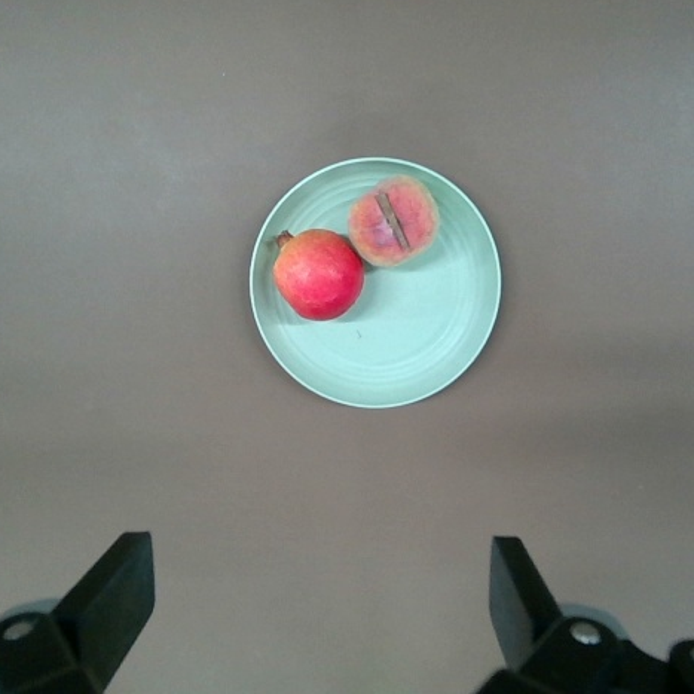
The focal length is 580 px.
Quick check: the fruit at pixel (317, 271) wider than 20 cm?
Nope.

To pick up the green plate, how wide is it across?
Just about 22.7 cm.

